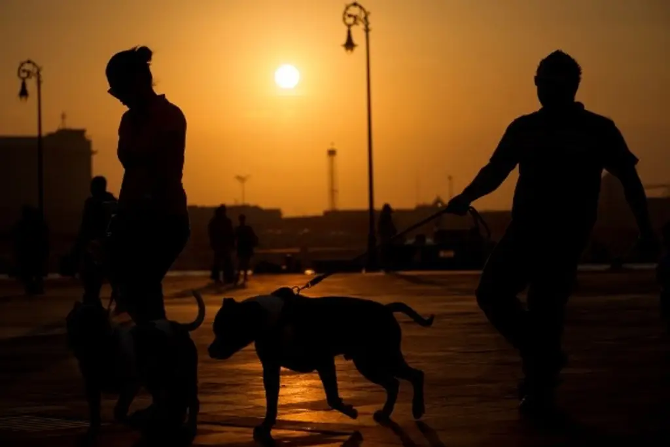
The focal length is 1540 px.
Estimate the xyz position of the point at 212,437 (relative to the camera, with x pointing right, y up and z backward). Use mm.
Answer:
(-689, -1209, -8719)

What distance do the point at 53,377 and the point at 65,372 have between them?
469mm

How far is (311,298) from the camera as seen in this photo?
29.3 feet

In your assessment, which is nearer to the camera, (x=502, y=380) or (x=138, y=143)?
(x=138, y=143)

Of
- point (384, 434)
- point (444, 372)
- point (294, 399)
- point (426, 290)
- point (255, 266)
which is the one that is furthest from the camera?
point (255, 266)

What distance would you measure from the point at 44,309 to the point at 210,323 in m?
6.16

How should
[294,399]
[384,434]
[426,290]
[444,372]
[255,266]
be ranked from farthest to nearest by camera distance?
1. [255,266]
2. [426,290]
3. [444,372]
4. [294,399]
5. [384,434]

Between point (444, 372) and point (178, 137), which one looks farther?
point (444, 372)

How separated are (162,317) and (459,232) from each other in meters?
47.6

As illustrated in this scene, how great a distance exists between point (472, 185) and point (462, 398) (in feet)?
5.04

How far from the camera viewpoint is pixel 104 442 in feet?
28.1

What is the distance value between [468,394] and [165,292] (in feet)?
72.8

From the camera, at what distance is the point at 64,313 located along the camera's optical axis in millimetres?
23516

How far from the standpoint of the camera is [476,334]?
674 inches

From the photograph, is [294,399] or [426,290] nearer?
[294,399]

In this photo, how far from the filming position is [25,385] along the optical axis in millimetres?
12070

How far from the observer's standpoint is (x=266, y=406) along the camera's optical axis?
9344mm

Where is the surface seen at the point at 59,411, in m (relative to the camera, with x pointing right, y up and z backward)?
(-1.82, -1.24, -10.18)

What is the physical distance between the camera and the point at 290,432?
884cm

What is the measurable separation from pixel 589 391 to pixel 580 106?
7.15 ft

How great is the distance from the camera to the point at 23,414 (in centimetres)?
1003

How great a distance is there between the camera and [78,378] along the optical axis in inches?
496

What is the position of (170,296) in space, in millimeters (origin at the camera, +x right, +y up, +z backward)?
(-3181, -1417, -29828)
